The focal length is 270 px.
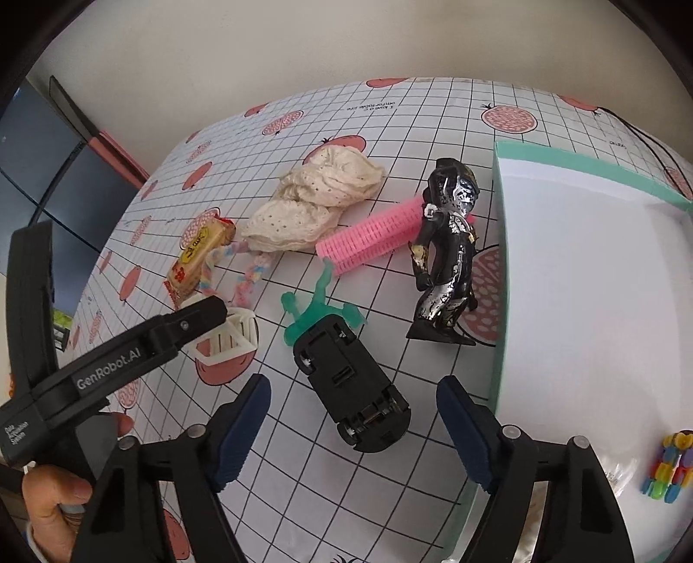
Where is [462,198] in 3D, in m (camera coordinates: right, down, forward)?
(0.057, -0.056, 0.122)

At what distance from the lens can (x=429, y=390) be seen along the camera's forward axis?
5.34 inches

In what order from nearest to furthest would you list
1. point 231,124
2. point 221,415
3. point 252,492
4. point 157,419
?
point 221,415 → point 252,492 → point 157,419 → point 231,124

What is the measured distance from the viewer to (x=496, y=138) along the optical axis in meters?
0.191

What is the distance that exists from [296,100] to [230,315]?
422mm

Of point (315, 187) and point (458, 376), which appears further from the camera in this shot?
point (315, 187)

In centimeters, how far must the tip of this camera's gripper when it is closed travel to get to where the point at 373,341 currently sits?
3.4

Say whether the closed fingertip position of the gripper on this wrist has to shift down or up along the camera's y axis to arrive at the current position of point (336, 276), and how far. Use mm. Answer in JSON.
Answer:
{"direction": "up", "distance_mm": 57}

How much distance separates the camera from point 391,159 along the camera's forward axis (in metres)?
0.218

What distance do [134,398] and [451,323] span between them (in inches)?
12.86

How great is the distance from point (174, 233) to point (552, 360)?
1.430ft

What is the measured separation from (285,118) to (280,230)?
31.5 cm

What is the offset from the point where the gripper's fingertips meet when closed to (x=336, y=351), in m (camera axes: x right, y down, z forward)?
(-0.009, -0.014, 0.004)

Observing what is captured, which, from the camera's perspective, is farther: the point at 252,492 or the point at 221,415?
the point at 252,492

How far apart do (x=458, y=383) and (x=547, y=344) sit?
0.069m

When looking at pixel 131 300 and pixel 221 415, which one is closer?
pixel 221 415

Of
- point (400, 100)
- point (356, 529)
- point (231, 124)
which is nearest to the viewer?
point (356, 529)

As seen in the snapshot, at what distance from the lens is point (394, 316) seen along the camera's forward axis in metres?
0.159

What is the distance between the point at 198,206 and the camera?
315 millimetres

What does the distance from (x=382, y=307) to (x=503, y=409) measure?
9.4 centimetres

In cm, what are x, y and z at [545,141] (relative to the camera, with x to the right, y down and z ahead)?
(19.0, -16.2, 17.2)

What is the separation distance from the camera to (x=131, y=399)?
0.219 metres

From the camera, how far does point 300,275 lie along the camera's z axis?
196mm

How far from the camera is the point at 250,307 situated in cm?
20.0

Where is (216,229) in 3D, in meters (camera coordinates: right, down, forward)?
(-0.129, -0.073, 0.224)

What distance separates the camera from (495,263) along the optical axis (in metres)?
0.150

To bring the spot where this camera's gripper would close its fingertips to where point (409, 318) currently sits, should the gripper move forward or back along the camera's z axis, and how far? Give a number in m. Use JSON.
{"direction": "forward", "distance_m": 0.026}
